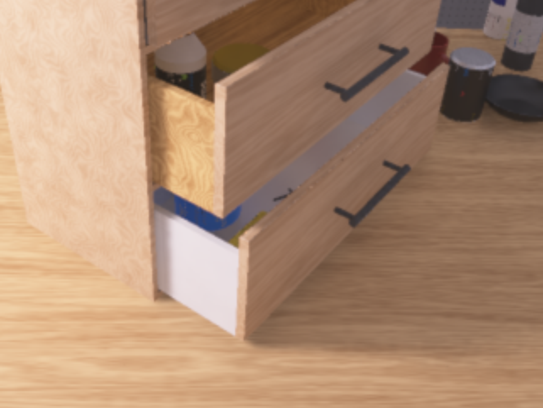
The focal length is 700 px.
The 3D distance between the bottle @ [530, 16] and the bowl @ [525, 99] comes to 0.16 metres.
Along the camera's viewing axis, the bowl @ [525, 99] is 1.26 metres out.
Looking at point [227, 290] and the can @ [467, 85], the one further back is the can @ [467, 85].
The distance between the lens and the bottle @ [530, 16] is 1.28 metres.
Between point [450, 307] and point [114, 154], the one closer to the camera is point [114, 154].
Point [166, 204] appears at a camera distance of 0.96 metres.
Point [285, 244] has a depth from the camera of 0.77 metres.
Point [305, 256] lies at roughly 0.84 metres from the camera.
